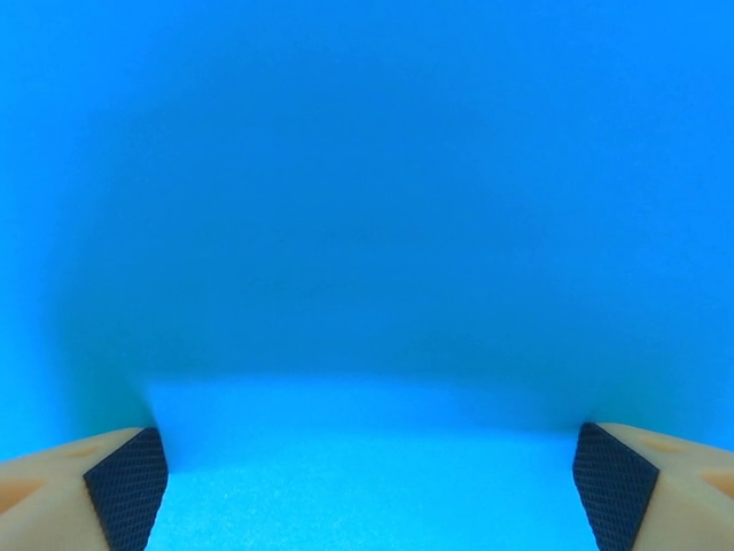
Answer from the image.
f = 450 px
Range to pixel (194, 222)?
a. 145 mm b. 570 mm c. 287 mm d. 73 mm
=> d
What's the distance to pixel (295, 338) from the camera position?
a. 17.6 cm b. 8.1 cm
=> b
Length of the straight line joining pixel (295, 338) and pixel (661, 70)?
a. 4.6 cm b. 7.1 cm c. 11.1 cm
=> b
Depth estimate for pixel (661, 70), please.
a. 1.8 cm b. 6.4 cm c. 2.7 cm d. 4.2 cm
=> b
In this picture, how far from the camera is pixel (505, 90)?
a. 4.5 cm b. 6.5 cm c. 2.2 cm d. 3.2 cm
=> b
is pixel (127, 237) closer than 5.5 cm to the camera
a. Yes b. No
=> b
